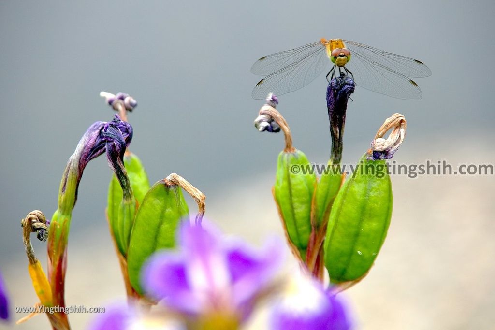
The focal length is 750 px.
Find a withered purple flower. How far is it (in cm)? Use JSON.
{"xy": [91, 150], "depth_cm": 25.2}
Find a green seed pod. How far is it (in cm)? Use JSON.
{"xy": [358, 222], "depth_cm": 25.6}
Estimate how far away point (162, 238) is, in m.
0.246
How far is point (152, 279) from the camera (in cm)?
17.8
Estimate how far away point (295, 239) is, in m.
0.272
